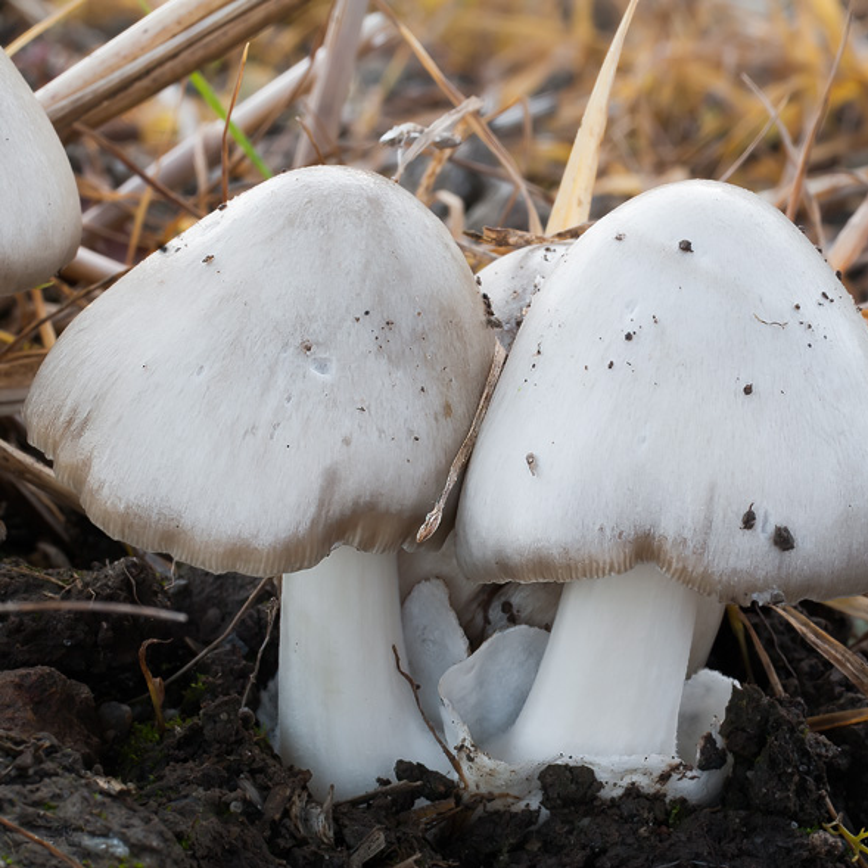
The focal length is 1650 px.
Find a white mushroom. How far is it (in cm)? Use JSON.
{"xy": [286, 428], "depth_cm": 24.0}
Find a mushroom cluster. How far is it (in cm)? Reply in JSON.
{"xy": [571, 462], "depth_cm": 24.4}
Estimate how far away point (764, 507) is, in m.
0.242
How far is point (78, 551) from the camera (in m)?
0.329
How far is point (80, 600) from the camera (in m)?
0.287
